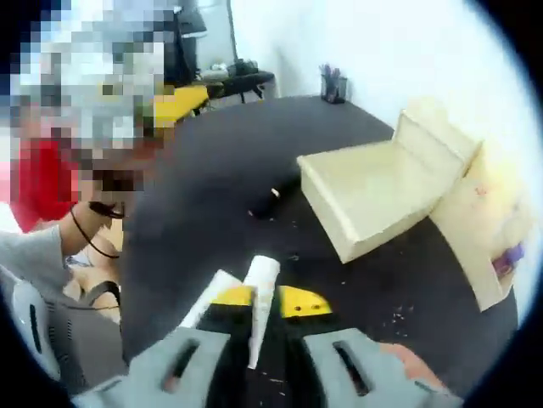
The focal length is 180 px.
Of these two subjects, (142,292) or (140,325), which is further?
(142,292)

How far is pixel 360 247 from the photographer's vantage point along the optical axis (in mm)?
161

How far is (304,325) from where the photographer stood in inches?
2.58

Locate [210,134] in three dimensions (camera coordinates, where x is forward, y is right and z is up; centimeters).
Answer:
(40.8, -14.7, 17.0)

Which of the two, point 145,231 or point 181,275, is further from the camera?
point 145,231

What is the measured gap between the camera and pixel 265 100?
565mm

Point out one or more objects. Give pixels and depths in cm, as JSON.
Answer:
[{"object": "open drawer", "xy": [373, 191], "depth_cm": 17.5}]

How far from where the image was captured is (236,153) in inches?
13.33

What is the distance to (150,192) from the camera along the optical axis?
0.933 ft

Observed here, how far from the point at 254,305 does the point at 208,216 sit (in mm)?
175

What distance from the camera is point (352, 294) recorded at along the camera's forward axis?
15.7cm

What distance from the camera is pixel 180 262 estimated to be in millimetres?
193

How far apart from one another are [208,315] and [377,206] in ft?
0.574

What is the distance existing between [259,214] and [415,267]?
222mm

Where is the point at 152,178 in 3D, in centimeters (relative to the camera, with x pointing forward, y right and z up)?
(31.2, -24.3, 4.9)

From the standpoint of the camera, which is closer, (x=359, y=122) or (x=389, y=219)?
(x=389, y=219)

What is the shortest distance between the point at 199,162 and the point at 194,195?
0.091m

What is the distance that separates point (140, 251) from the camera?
7.98 inches
